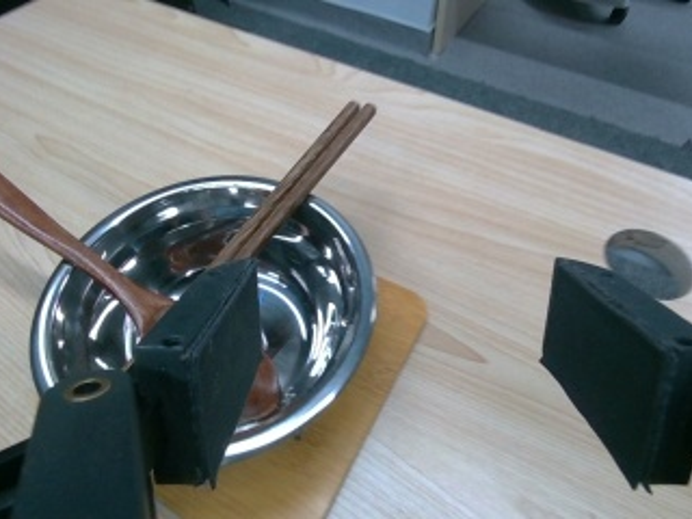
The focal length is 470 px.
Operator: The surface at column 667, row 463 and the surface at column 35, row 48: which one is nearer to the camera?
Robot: the surface at column 667, row 463
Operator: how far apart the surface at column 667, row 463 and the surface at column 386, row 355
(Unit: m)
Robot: 0.162 metres
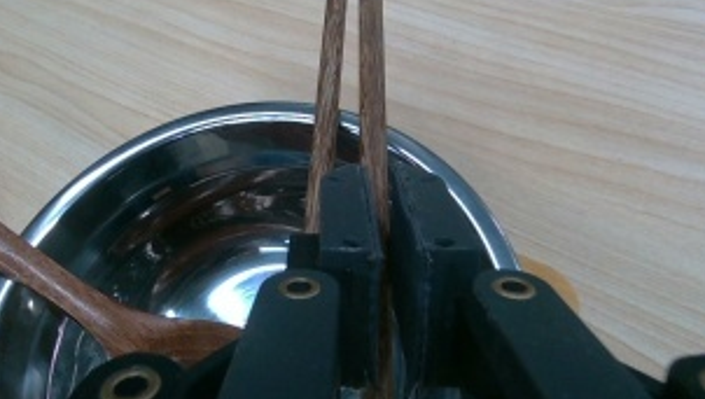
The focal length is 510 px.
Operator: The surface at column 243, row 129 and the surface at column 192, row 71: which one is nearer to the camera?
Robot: the surface at column 243, row 129
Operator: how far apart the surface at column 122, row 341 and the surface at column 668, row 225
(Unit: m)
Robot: 0.176 metres
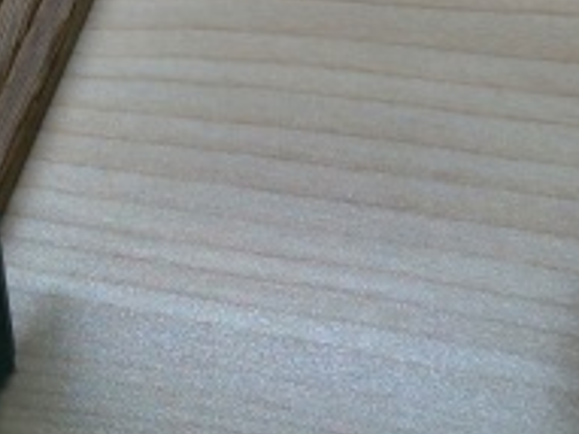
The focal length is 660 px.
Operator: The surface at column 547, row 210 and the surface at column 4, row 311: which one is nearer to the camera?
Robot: the surface at column 4, row 311
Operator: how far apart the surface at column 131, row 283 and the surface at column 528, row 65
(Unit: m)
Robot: 0.081 metres
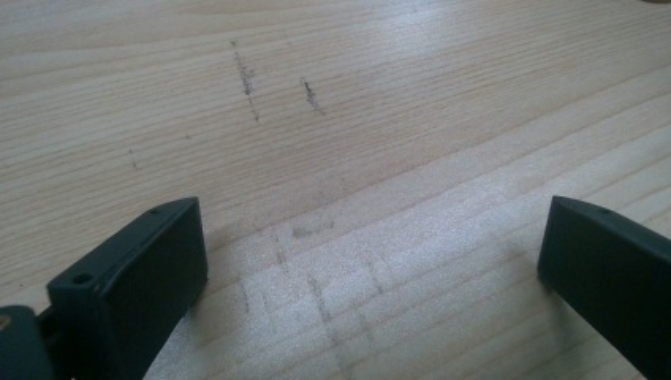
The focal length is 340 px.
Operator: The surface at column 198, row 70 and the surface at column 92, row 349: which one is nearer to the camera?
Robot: the surface at column 92, row 349
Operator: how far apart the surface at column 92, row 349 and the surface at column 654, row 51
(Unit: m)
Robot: 0.199 metres
